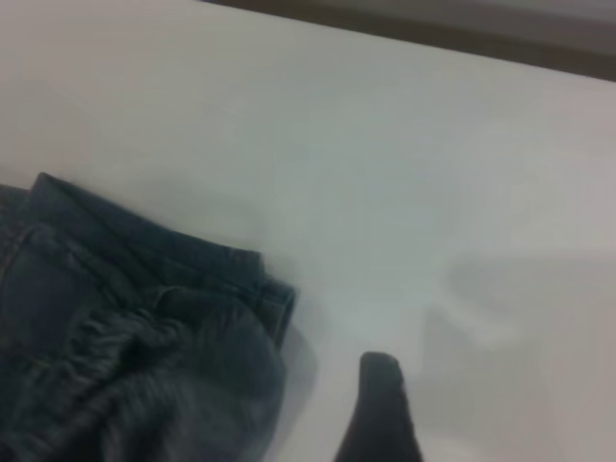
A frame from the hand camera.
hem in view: YES.
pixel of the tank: Not visible.
